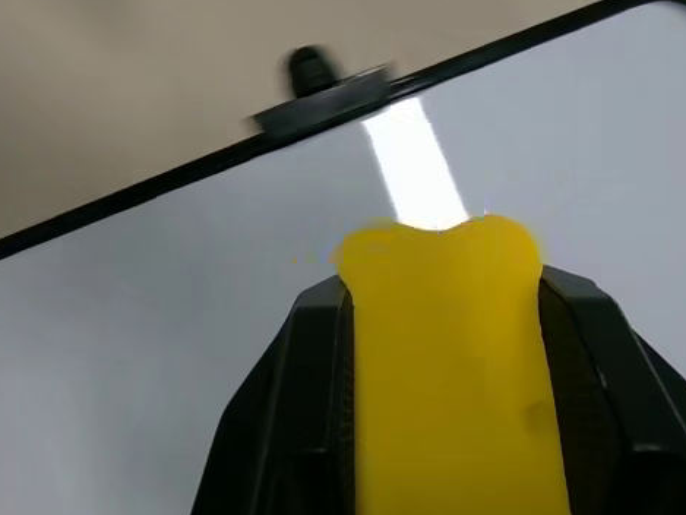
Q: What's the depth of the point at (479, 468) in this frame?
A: 0.079 metres, roughly.
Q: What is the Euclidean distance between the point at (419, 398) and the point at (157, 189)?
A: About 0.070 metres.
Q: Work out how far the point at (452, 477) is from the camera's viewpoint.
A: 0.079 metres or so.
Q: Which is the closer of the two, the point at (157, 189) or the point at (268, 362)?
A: The point at (268, 362), it seems.
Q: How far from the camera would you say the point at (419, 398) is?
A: It's 0.084 metres away.
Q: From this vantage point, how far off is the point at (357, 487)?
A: Around 0.078 metres.
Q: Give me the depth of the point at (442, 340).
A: Its depth is about 0.088 metres.
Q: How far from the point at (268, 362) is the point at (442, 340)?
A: Roughly 0.027 metres in a straight line.
